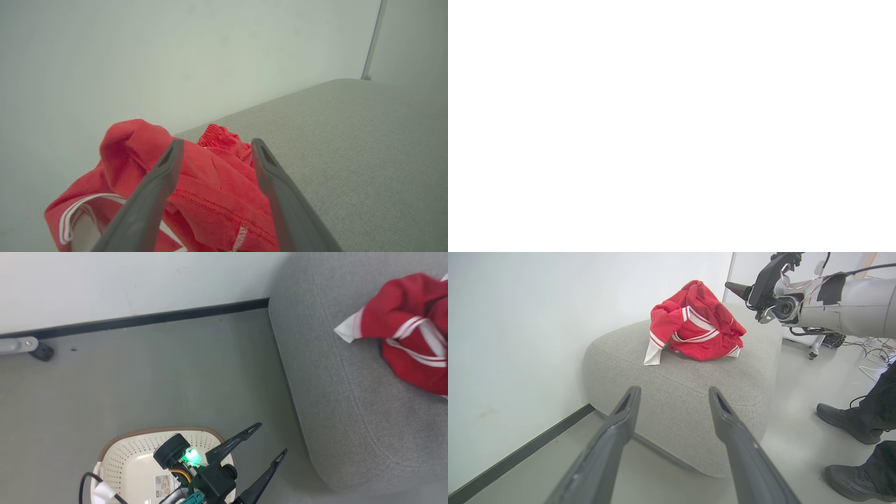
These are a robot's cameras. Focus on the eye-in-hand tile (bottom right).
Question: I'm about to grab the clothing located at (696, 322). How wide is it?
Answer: That'd be about 19.9 cm.

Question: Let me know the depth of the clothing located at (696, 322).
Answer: I'd say 39.8 cm.

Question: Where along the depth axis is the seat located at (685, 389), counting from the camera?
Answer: Close to 39.6 cm.

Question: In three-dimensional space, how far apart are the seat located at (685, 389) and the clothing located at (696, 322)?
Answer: My estimate is 15.7 cm.

